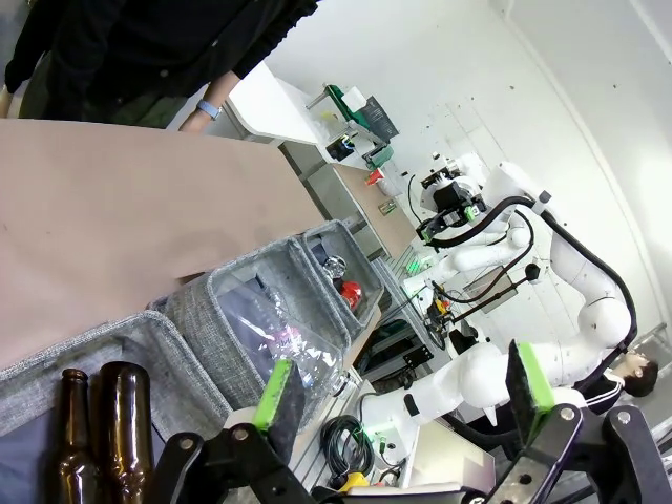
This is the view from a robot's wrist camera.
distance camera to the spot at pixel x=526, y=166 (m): 2.923
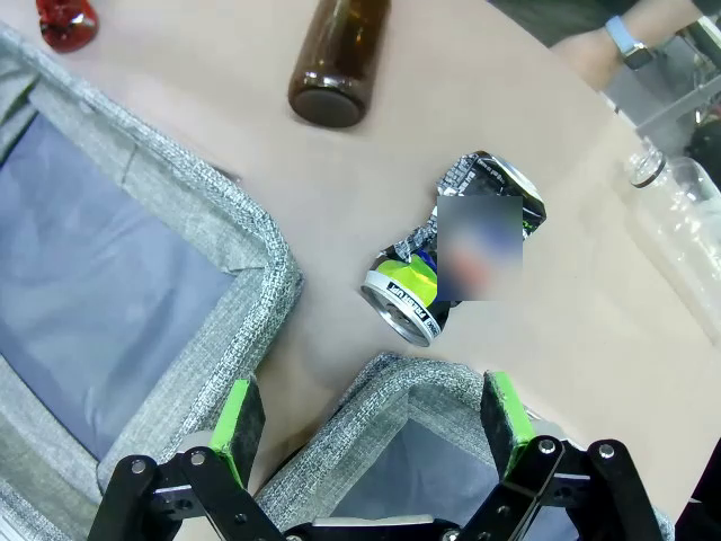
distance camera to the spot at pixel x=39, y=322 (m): 0.218
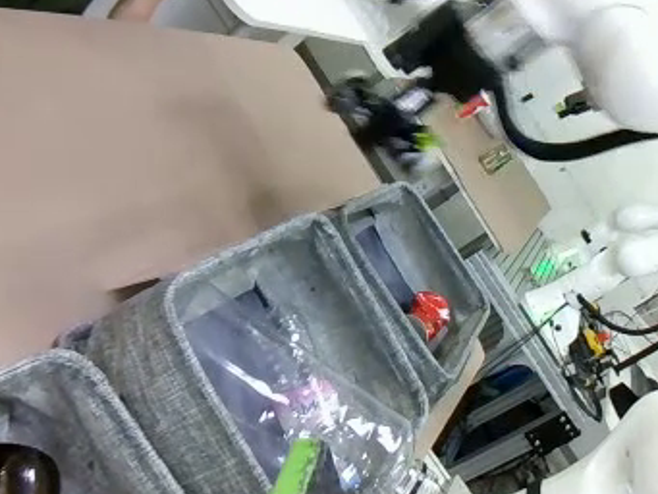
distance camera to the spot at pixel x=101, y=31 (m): 0.693
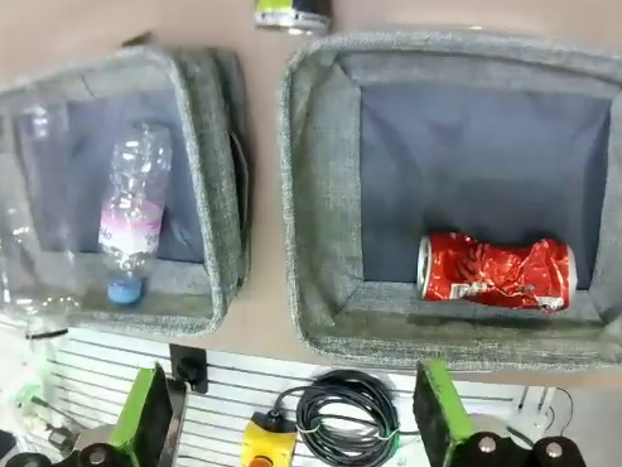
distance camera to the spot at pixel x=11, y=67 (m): 0.398
